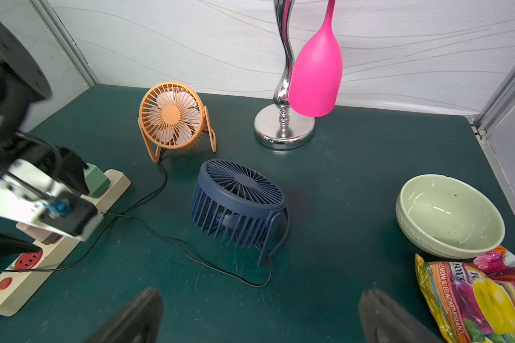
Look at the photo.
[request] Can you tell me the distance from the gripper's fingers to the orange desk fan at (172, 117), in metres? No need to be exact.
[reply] 0.41
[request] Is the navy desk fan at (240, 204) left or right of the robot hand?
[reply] left
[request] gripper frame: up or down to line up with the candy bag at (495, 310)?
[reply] down
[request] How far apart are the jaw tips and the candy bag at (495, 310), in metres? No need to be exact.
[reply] 0.28
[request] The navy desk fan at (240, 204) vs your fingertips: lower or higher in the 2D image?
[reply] higher
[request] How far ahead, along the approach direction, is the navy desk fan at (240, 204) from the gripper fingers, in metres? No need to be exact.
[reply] 0.15
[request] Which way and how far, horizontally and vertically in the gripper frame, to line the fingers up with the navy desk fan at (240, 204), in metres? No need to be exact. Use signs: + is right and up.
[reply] (-0.02, -0.04)
